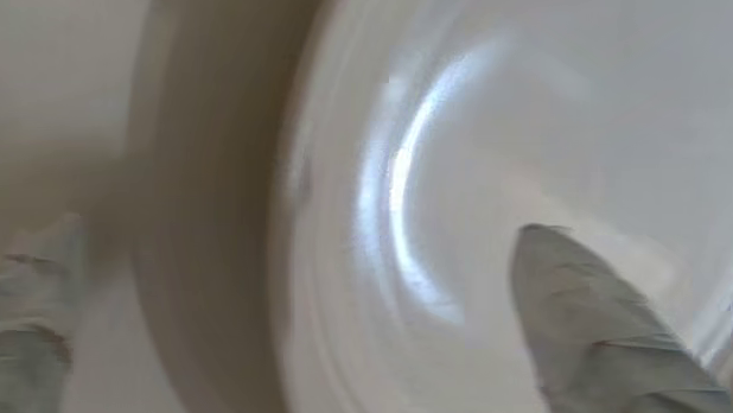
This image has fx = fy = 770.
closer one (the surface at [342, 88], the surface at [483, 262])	The surface at [342, 88]
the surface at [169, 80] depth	13.6 centimetres
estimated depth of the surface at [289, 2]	14.6 centimetres
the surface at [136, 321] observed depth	14.2 centimetres
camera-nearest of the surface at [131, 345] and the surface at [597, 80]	The surface at [131, 345]
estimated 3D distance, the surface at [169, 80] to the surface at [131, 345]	5.1 centimetres
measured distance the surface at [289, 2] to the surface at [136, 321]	6.6 centimetres
